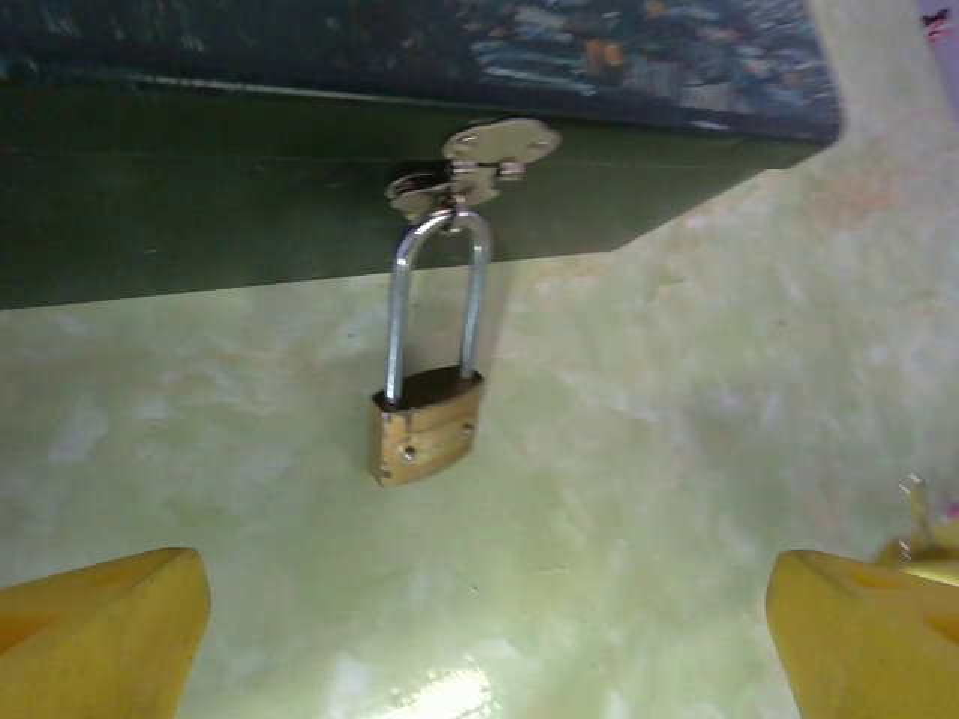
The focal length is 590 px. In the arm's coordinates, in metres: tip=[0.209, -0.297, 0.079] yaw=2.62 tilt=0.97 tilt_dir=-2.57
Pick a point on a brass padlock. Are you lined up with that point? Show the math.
Brass padlock: pixel (426, 435)
Going straight down, the gripper lands at: (341, 543)
Gap right in the picture ≈ 0.013 m
Gap up in the picture ≈ 0.026 m
Picture right, in the arm's axes = (cos(yaw), sin(yaw)) = (cos(2.62), sin(2.62)) = (-0.867, 0.498)
Picture up, in the arm's axes = (-sin(yaw), cos(yaw)) = (-0.498, -0.867)
Move = gap right · picture right + gap up · picture up = 0.013 · (-0.867, 0.498) + 0.026 · (-0.498, -0.867) = (-0.024, -0.016) m
Target = tip + move = (0.209, -0.297) + (-0.024, -0.016) = (0.185, -0.313) m
Length of the move = √((-0.024)² + (-0.016)²) = 0.029 m
Lined up (within 0.02 m)? 0.029 ≥ 0.02, so no
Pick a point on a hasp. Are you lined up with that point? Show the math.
Hasp: pixel (480, 156)
Going straight down, the gripper lands at: (341, 543)
Gap right in the picture ≈ -0.007 m (measured parallel to the ground, though from here the point appears right of the landing spot)
Gap up in the picture ≈ 0.065 m
Picture right, in the arm's axes = (cos(yaw), sin(yaw)) = (cos(2.62), sin(2.62)) = (-0.867, 0.498)
Picture up, in the arm's axes = (-sin(yaw), cos(yaw)) = (-0.498, -0.867)
Move = gap right · picture right + gap up · picture up = -0.007 · (-0.867, 0.498) + 0.065 · (-0.498, -0.867) = (-0.026, -0.060) m
Target = tip + move = (0.209, -0.297) + (-0.026, -0.060) = (0.183, -0.357) m
Length of the move = √((-0.026)² + (-0.060)²) = 0.065 m
Lined up (within 0.02 m)? 0.065 ≥ 0.02, so no
